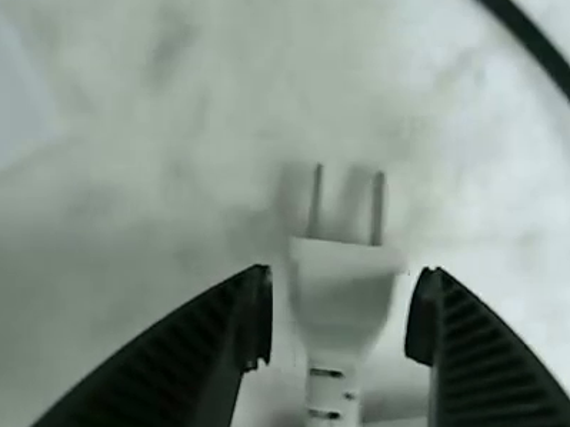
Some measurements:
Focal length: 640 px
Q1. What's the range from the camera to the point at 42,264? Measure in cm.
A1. Somewhere near 14.9cm.

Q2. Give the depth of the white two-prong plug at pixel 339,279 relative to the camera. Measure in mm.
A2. About 141mm from the camera.

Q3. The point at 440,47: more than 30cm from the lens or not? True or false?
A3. false

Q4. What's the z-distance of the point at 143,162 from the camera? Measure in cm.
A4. Roughly 14.7cm.

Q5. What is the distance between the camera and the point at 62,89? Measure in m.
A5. Its depth is about 0.143m.

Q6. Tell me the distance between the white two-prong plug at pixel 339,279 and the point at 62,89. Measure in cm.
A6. ~7.4cm

